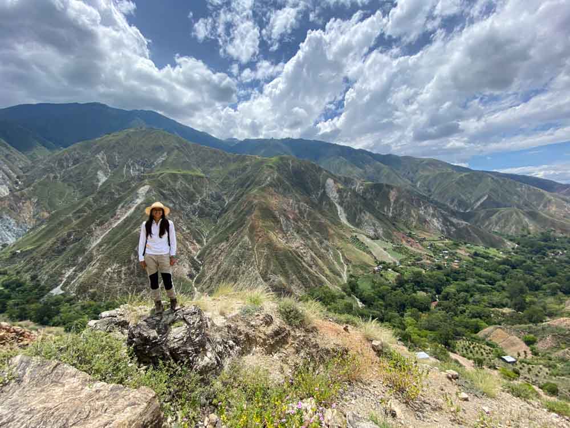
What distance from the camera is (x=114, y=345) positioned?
4.58 m

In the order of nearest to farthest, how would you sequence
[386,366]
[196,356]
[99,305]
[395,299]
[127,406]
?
[127,406] → [196,356] → [386,366] → [99,305] → [395,299]

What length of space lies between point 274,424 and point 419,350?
43.2 feet

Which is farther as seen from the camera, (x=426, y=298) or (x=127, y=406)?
(x=426, y=298)

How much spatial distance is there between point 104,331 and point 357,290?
82.8 m

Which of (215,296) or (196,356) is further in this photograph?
(215,296)

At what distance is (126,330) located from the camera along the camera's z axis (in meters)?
6.01

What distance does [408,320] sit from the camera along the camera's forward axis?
62.9 m

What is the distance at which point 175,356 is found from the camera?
4715mm

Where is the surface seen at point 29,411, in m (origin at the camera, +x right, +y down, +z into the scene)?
(-3.00, 2.31, 2.79)

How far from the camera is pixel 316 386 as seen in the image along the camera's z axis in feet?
16.3

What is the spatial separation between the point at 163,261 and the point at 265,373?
134 inches

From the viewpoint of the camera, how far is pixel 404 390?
5797 millimetres

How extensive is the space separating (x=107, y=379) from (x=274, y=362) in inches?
139

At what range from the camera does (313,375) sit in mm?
5613

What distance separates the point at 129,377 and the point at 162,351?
75cm

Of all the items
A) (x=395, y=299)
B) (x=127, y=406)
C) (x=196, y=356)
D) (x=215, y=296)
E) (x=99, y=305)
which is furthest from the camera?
(x=395, y=299)

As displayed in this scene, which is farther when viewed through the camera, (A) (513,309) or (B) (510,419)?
(A) (513,309)

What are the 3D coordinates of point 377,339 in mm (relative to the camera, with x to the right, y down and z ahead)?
(3066, 4160, 7855)

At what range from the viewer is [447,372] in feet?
23.9

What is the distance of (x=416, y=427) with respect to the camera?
15.3 feet

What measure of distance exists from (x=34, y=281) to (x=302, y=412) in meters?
111

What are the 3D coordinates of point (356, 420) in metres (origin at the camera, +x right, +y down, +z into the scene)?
(1.23, 3.56, 4.09)
